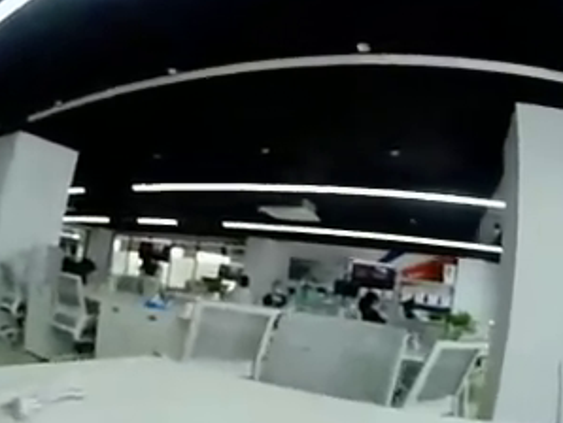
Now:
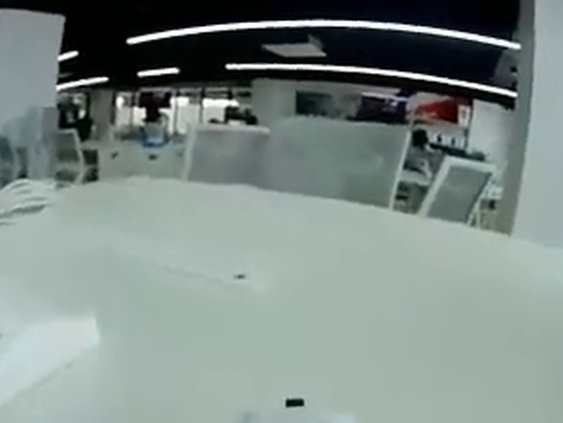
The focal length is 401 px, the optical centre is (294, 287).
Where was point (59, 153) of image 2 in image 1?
[60, 296]
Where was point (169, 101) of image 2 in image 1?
[167, 254]
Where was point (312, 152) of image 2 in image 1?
[318, 344]
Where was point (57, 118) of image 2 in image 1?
[61, 258]
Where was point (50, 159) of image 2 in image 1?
[51, 299]
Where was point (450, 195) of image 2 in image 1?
[442, 367]
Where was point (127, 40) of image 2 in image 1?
[132, 186]
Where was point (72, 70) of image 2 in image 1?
[77, 206]
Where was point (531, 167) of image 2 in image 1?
[517, 329]
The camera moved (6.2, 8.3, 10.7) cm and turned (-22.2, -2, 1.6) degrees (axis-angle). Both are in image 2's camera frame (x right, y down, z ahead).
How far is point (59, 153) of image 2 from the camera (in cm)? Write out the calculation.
Same point in image 1: (60, 296)
Lens distortion: too large to triangulate
Estimated depth ≈ 301.6 cm
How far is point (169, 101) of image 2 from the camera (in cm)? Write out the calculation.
Same point in image 1: (167, 254)
Lens distortion: too large to triangulate
Estimated depth ≈ 422.0 cm
